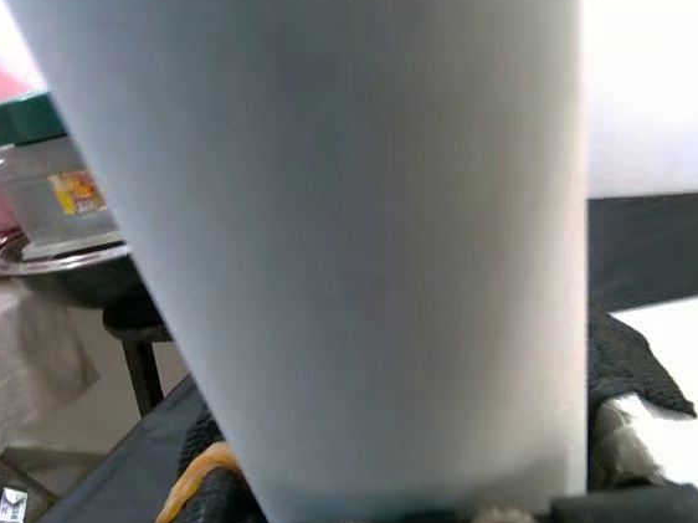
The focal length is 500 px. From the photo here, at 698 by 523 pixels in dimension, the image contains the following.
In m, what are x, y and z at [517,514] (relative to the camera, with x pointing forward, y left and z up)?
(0.060, -0.020, -0.031)

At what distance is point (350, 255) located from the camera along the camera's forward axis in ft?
0.164

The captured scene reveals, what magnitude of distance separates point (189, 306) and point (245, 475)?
3.1 centimetres

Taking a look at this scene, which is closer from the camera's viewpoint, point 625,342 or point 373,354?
point 373,354

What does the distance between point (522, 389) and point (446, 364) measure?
0.013 meters

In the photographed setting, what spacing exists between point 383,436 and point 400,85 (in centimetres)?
4.1

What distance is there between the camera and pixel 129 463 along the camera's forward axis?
38.8 cm

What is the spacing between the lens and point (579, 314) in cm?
6.6

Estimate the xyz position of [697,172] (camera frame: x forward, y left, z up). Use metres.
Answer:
(0.654, -0.465, 0.119)

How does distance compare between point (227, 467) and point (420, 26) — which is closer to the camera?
point (420, 26)

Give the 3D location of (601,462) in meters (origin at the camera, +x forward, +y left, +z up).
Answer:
(0.076, -0.039, -0.031)

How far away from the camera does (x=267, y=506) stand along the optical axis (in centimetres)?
7.6

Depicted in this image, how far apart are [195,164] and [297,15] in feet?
0.054

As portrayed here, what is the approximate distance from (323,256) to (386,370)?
0.052ft

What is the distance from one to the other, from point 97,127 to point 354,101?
0.027 meters

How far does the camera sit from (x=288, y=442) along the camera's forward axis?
6.6 centimetres

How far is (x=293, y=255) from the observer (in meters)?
0.050

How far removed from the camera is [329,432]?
0.063 m

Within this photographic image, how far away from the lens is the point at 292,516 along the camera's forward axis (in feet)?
0.244

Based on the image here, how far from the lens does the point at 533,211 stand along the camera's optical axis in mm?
54
